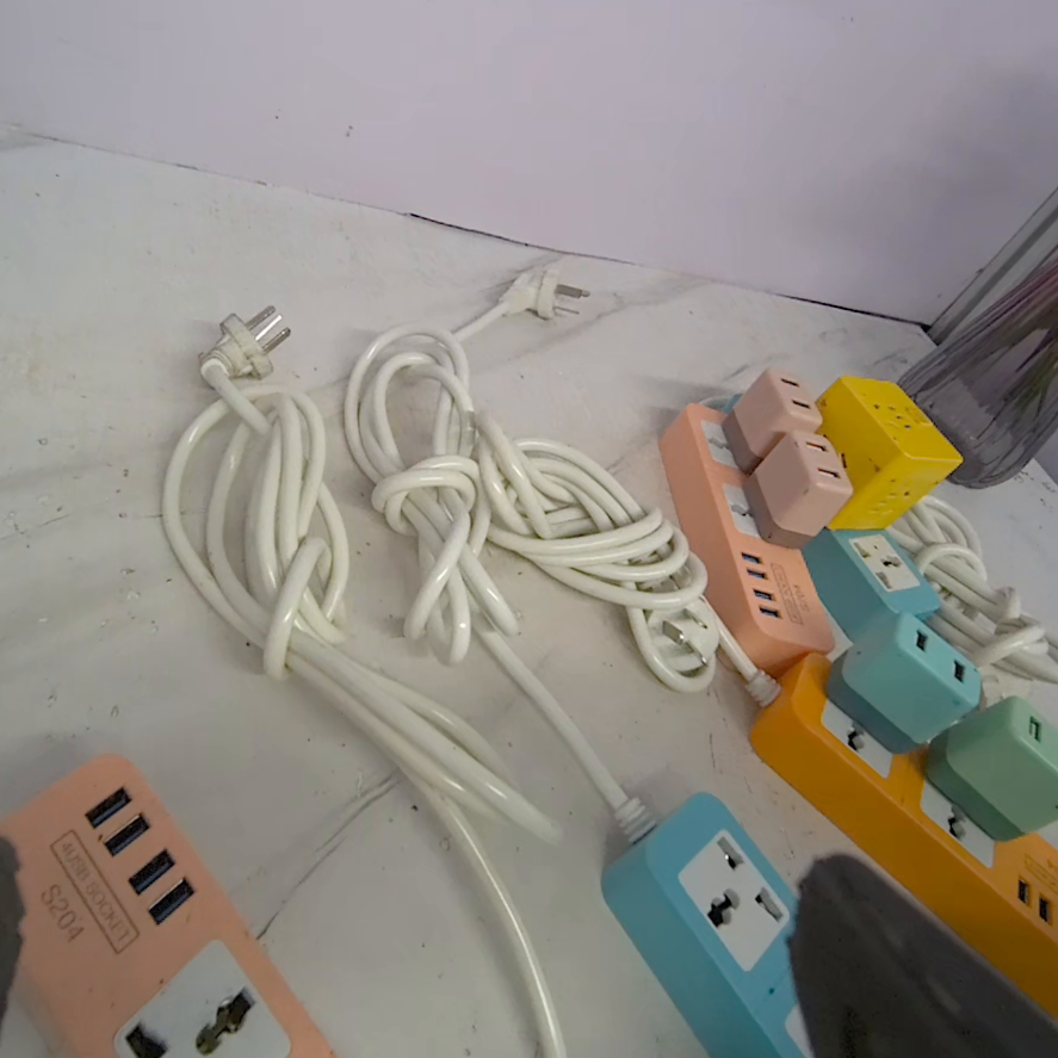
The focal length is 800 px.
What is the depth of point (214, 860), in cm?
26.6
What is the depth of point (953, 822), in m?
0.36
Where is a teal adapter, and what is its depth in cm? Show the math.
Position in the image: (902, 681)
Edge pixels: (864, 729), (946, 642)
Span in the image = √((946 - 864)² + (729 - 642)²) = 120 px
True span ≈ 5.1 cm
Distance from the camera = focal length · true span / span in the image = 800 · 5.1 / 120 = 34.0 cm
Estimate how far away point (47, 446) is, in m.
0.35
